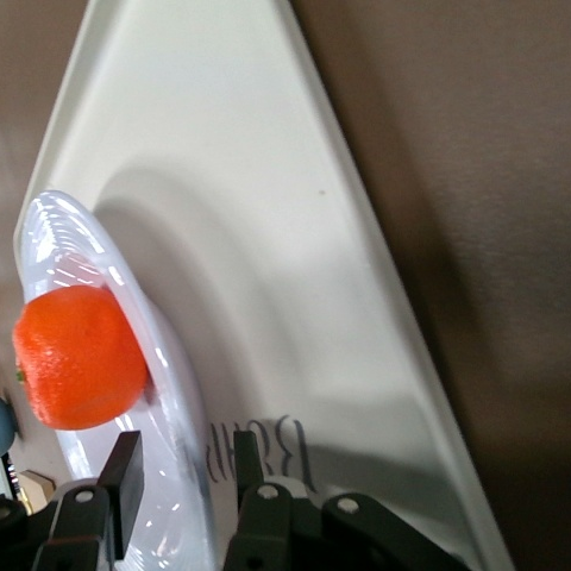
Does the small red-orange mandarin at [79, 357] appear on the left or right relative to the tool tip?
left

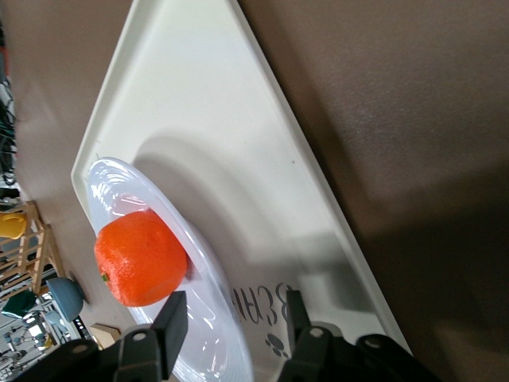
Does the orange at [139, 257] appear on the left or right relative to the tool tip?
left

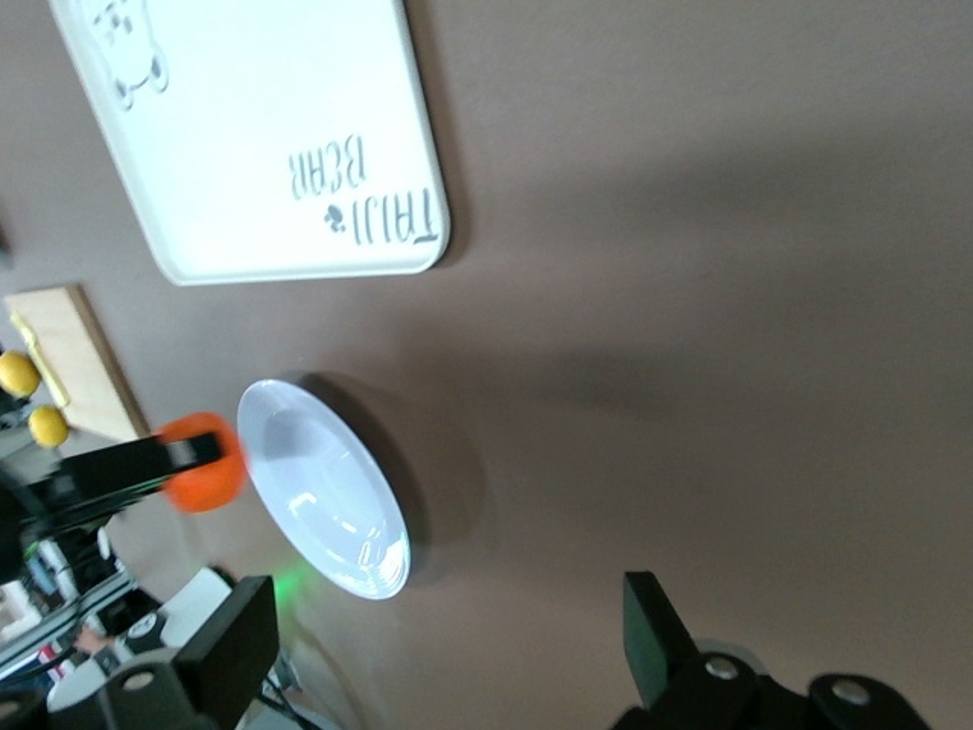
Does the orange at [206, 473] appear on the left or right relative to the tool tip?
left

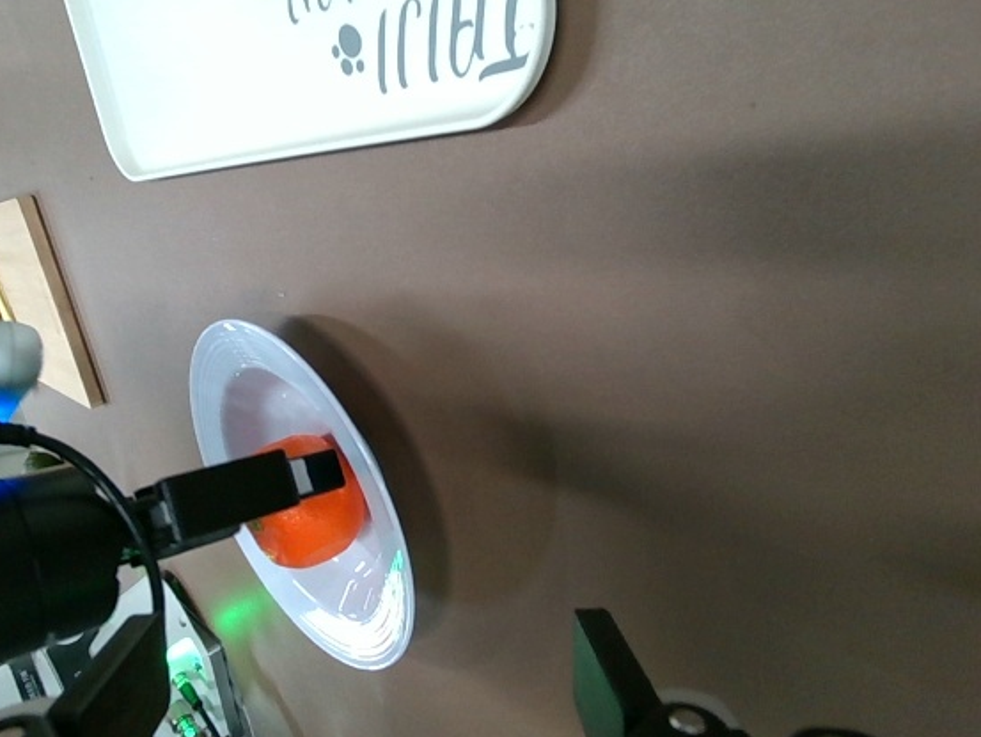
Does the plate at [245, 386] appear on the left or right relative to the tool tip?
left

